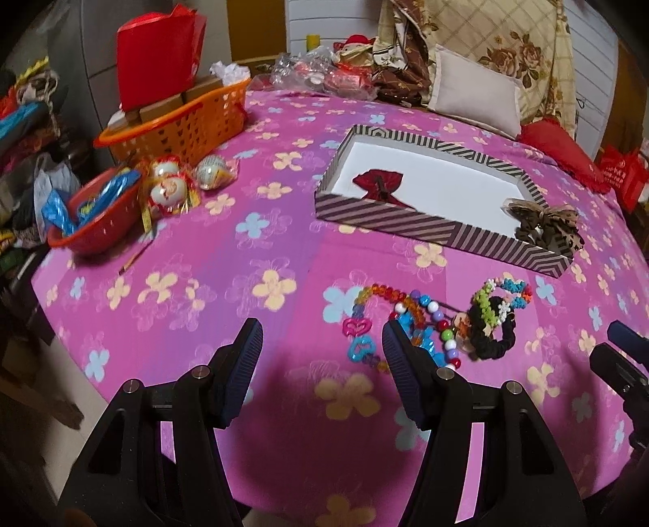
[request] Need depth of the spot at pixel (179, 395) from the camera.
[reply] It's roughly 62 mm from the lens.
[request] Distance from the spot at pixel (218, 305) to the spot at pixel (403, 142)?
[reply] My estimate is 376 mm.
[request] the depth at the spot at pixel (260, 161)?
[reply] I'd estimate 359 mm.
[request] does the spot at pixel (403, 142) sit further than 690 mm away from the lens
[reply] no
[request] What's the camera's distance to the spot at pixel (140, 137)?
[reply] Depth: 261 mm.
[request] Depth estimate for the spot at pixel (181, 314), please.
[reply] It's about 197 mm away.
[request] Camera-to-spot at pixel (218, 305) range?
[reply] Somewhere near 205 mm.
